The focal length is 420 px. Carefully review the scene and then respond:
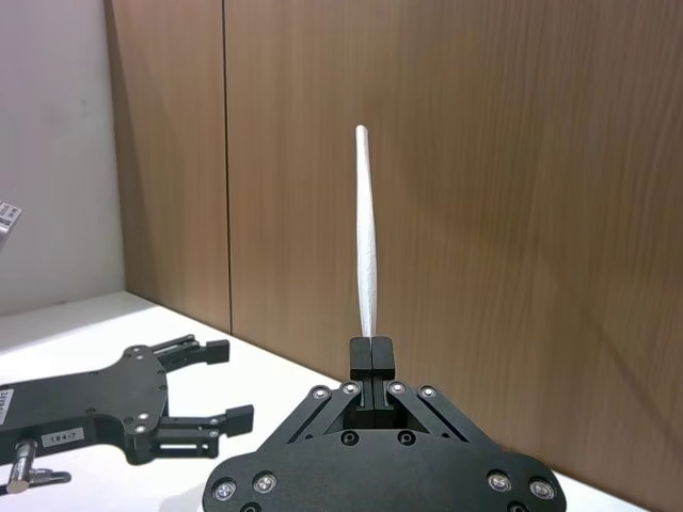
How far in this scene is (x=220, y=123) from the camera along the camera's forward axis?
59.9 centimetres

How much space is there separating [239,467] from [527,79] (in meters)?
0.374

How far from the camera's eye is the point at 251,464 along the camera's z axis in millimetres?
106

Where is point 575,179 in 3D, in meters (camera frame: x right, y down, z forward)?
(0.195, -0.064, 0.350)

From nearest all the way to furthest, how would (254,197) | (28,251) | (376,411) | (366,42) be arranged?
(376,411)
(366,42)
(254,197)
(28,251)

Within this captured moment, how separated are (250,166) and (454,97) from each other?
299mm

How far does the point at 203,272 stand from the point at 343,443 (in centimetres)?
63.2

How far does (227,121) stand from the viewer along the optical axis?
1.933 ft

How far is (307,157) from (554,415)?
1.269 feet

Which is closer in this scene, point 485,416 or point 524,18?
point 524,18

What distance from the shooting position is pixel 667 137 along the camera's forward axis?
1.010 ft

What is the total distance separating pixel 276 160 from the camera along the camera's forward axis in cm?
54.8

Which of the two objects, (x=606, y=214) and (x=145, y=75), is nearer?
(x=606, y=214)

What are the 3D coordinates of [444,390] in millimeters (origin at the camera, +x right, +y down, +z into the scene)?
(112, 150, 464)

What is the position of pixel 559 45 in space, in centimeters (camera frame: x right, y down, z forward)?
(17.6, -17.2, 33.8)

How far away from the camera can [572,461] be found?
39.6 cm

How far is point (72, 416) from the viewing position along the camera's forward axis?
0.811 feet

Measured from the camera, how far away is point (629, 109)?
1.045 ft

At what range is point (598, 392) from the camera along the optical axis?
370 millimetres

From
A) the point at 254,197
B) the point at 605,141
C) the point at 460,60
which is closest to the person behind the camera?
the point at 605,141

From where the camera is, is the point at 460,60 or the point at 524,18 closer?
the point at 524,18

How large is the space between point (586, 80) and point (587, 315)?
19.6cm

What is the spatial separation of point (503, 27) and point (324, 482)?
1.279ft
